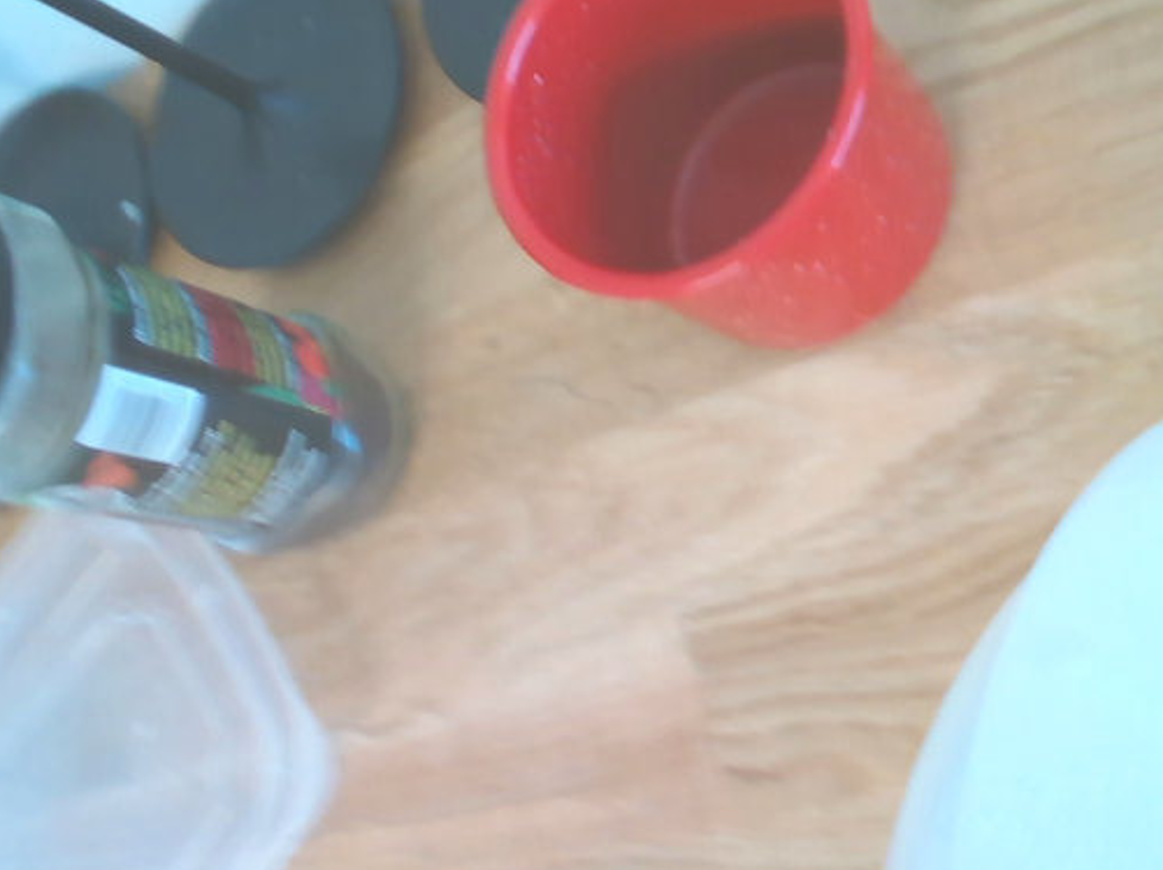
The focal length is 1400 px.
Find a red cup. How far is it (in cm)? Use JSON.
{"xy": [716, 147], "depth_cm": 35.5}
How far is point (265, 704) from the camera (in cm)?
40.0
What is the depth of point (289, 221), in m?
0.43
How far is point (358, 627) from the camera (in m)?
0.39
